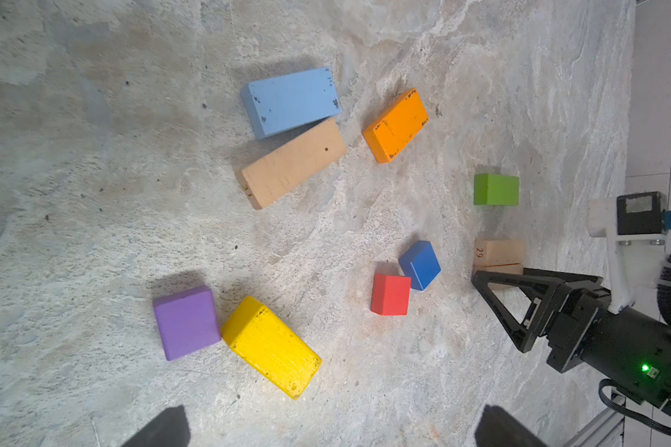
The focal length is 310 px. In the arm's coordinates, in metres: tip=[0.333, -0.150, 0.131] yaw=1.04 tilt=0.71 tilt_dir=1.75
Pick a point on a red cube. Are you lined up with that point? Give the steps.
Red cube: at (391, 295)
Spot straight below the gripper: (236, 338)
Offset right in the picture: about 0.128 m
Offset up in the picture: about 0.007 m
Picture right, in the arm's axes = (cos(yaw), sin(yaw)) = (cos(1.04), sin(1.04)) = (0.506, 0.862)
Picture up, in the arm's axes = (-sin(yaw), cos(yaw)) = (-0.862, 0.506)
Move = offset right * picture right + offset up * picture up = 0.128 * (0.506, 0.862) + 0.007 * (-0.862, 0.506) = (0.059, 0.114) m
New position = tip + move = (0.333, -0.150) + (0.059, 0.114) = (0.392, -0.036) m
Length of the move = sqrt(0.059^2 + 0.114^2) = 0.128 m
Lined up (within 0.02 m)? 0.128 >= 0.02, so no
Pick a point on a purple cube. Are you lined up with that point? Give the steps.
Purple cube: at (186, 323)
Spot straight below the gripper: (236, 338)
Offset right in the picture: about -0.023 m
Offset up in the picture: about 0.009 m
Picture right, in the arm's axes = (cos(yaw), sin(yaw)) = (cos(1.04), sin(1.04)) = (0.506, 0.862)
Picture up, in the arm's axes = (-sin(yaw), cos(yaw)) = (-0.862, 0.506)
Move = offset right * picture right + offset up * picture up = -0.023 * (0.506, 0.862) + 0.009 * (-0.862, 0.506) = (-0.019, -0.015) m
New position = tip + move = (0.333, -0.150) + (-0.019, -0.015) = (0.314, -0.165) m
Length of the move = sqrt((-0.019)^2 + (-0.015)^2) = 0.024 m
Lined up (within 0.02 m)? 0.024 >= 0.02, so no
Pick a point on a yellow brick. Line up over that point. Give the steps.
Yellow brick: at (270, 346)
Spot straight below the gripper: (236, 338)
Offset right in the picture: about 0.020 m
Offset up in the picture: about -0.008 m
Picture right, in the arm's axes = (cos(yaw), sin(yaw)) = (cos(1.04), sin(1.04)) = (0.506, 0.862)
Picture up, in the arm's axes = (-sin(yaw), cos(yaw)) = (-0.862, 0.506)
Move = offset right * picture right + offset up * picture up = 0.020 * (0.506, 0.862) + (-0.008) * (-0.862, 0.506) = (0.017, 0.013) m
New position = tip + move = (0.333, -0.150) + (0.017, 0.013) = (0.350, -0.137) m
Length of the move = sqrt(0.017^2 + 0.013^2) = 0.021 m
Lined up before moving (within 0.02 m)? 0.021 >= 0.02, so no
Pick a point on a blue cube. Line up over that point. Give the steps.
Blue cube: at (419, 264)
Spot straight below the gripper: (236, 338)
Offset right in the picture: about 0.159 m
Offset up in the picture: about 0.029 m
Picture right, in the arm's axes = (cos(yaw), sin(yaw)) = (cos(1.04), sin(1.04)) = (0.506, 0.862)
Picture up, in the arm's axes = (-sin(yaw), cos(yaw)) = (-0.862, 0.506)
Move = offset right * picture right + offset up * picture up = 0.159 * (0.506, 0.862) + 0.029 * (-0.862, 0.506) = (0.055, 0.152) m
New position = tip + move = (0.333, -0.150) + (0.055, 0.152) = (0.388, 0.002) m
Length of the move = sqrt(0.055^2 + 0.152^2) = 0.162 m
Lined up before moving (within 0.02 m)? 0.162 >= 0.02, so no
